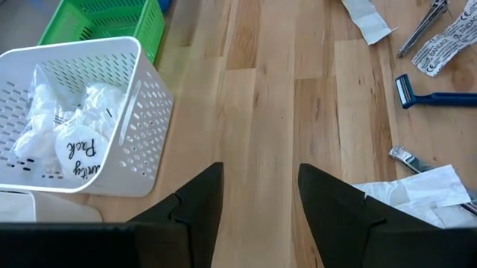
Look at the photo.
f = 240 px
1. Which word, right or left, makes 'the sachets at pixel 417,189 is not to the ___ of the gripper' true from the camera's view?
left
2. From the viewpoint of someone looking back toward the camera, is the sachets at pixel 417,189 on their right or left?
left
